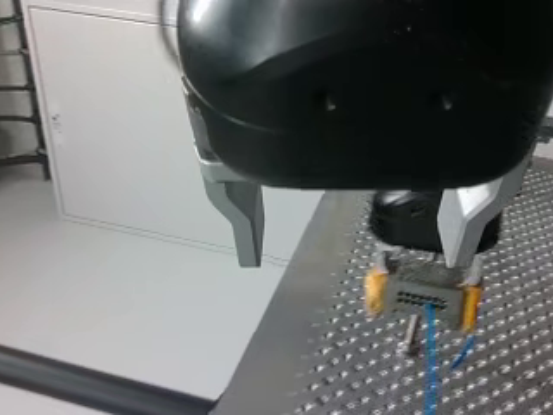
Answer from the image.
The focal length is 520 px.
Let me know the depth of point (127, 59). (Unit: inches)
59.8 in
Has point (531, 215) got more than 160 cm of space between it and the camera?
No
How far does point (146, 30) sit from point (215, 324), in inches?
32.4 in
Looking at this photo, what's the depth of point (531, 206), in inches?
27.2 in
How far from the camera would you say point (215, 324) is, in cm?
147.9 cm
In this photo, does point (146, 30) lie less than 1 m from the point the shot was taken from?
No
